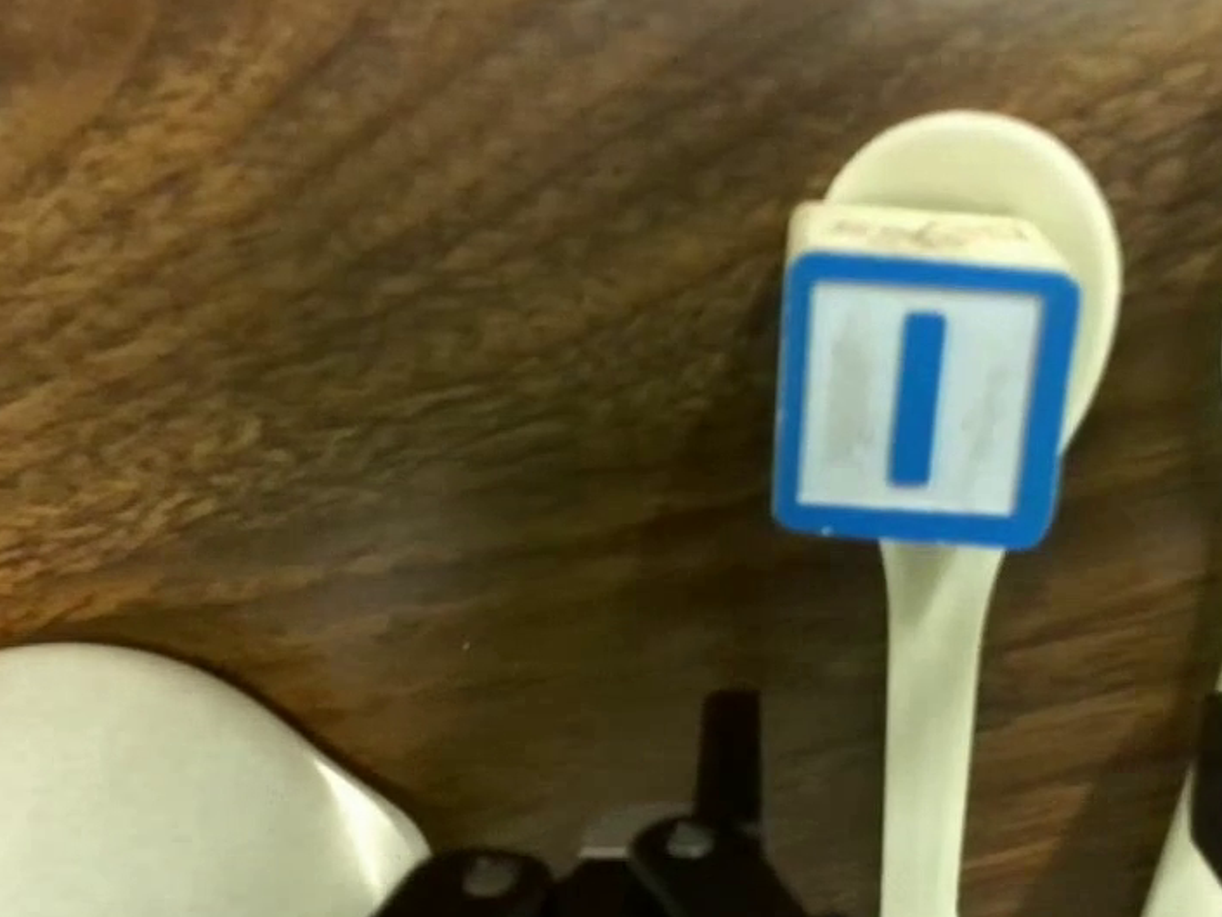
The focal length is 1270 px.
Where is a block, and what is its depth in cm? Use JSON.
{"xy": [928, 330], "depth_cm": 12.2}
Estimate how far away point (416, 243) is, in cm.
16.0
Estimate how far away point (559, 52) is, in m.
0.15
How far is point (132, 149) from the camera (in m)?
0.16
